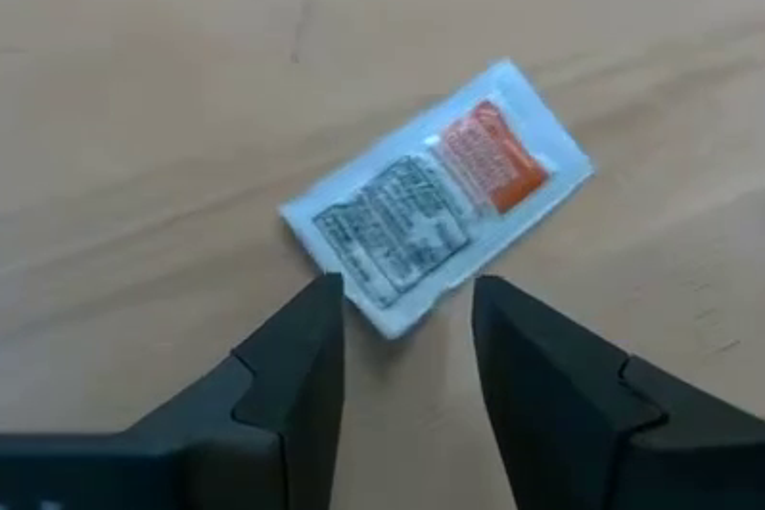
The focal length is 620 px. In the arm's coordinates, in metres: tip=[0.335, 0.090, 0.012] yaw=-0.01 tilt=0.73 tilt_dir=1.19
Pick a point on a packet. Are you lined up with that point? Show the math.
Packet: pixel (438, 194)
Spot straight below the gripper: (404, 313)
Gap right in the image ~ 0.007 m
Gap up in the image ~ 0.024 m
Image right, in the arm's axes = (cos(yaw), sin(yaw)) = (cos(-0.01), sin(-0.01)) = (1.000, -0.010)
Image up, in the arm's axes = (-sin(yaw), cos(yaw)) = (0.010, 1.000)
Move = gap right * image right + gap up * image up = 0.007 * (1.000, -0.010) + 0.024 * (0.010, 1.000) = (0.007, 0.024) m
Target = tip + move = (0.335, 0.090) + (0.007, 0.024) = (0.342, 0.114) m
Distance to move = sqrt(0.007**2 + 0.024**2) = 0.025 m
Lined up (within 0.02 m)? 0.025 >= 0.02, so no
